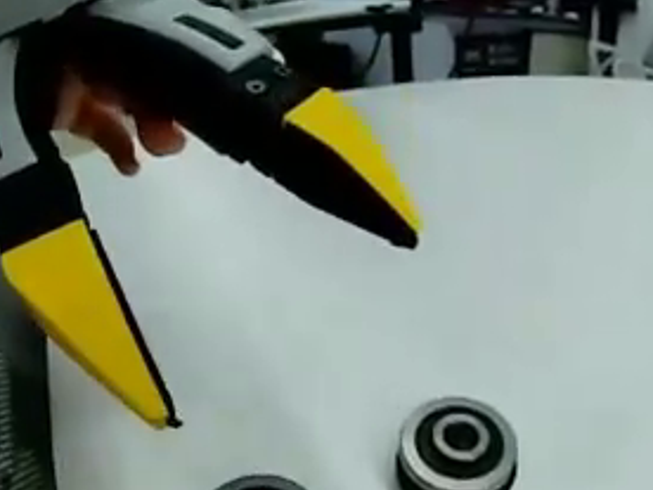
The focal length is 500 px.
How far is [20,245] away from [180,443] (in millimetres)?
119

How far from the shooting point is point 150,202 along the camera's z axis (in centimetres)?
37.4

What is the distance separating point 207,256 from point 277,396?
0.124m

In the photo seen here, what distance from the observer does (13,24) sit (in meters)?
0.119

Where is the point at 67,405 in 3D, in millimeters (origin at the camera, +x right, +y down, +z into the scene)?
(-118, 70, 197)

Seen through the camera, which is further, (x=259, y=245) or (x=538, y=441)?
(x=259, y=245)

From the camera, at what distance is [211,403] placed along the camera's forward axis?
0.198m

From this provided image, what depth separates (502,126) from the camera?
506 mm

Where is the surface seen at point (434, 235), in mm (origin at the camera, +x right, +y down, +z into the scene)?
(67, -7, 307)

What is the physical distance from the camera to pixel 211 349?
227 mm

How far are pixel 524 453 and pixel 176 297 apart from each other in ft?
0.629

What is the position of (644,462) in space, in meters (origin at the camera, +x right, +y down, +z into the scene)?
(0.131, 0.080, 0.158)

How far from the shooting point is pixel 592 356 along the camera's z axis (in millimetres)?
211

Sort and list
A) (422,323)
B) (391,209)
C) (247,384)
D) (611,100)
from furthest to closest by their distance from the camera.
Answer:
(611,100) → (422,323) → (247,384) → (391,209)

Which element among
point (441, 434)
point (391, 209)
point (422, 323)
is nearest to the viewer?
point (391, 209)

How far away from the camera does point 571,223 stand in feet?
1.053

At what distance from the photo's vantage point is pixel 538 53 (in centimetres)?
206.9

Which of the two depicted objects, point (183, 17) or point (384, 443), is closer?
point (183, 17)

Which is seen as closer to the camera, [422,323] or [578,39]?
[422,323]

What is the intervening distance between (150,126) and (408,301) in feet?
0.500

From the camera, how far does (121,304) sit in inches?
3.61

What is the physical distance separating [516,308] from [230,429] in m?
0.154

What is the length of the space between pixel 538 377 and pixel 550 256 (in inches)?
4.23
